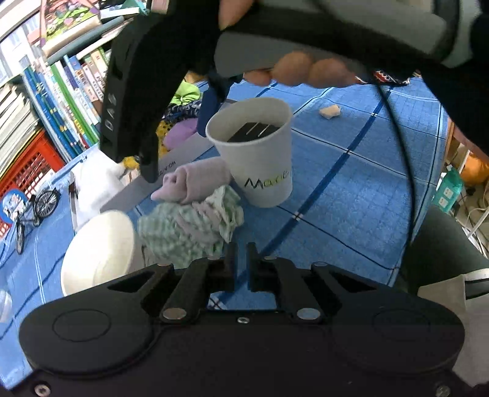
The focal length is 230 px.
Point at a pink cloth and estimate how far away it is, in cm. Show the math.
Location: (192, 182)
Edges: (183, 165), (195, 201)
Span in pixels = √((195 − 183)² + (201 − 165)²) = 38 px
Real span ≈ 3.4 cm
Distance from the camera = focal length × real span ÷ span in pixels = 230 × 3.4 ÷ 38 = 20.6 cm
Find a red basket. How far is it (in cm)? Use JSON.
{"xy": [48, 157], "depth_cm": 37.1}
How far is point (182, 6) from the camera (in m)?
0.077
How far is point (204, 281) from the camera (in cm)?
8.4
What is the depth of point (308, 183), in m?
0.236
